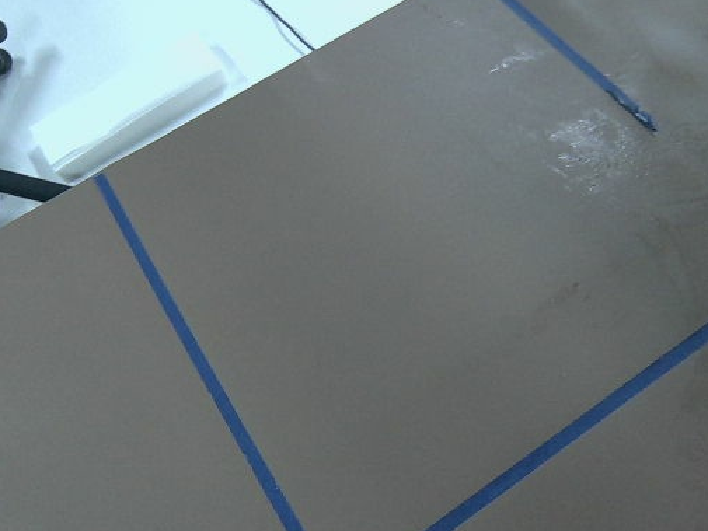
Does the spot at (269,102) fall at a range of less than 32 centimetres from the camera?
nope

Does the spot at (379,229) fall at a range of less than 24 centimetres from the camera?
nope

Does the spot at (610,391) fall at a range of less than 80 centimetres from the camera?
yep

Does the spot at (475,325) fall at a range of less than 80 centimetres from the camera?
yep

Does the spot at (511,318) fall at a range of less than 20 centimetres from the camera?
nope

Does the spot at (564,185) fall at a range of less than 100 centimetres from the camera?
yep

